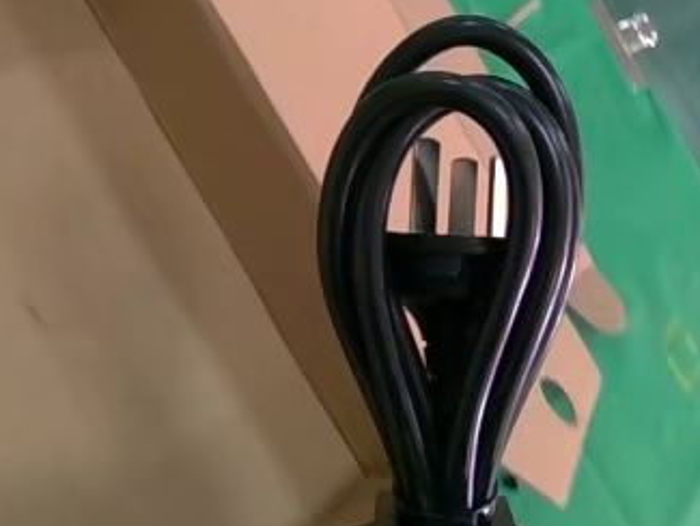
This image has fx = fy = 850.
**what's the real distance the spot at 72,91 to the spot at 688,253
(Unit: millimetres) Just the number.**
426

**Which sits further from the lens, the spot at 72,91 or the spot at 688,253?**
spot at 688,253

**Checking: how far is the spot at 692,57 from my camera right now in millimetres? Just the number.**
2692

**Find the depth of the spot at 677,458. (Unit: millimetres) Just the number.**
483

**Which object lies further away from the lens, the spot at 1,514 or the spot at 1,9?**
spot at 1,9

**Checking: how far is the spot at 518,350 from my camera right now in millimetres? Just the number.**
136

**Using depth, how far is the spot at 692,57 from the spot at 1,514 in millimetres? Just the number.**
2834

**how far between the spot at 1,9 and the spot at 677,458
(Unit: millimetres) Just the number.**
415

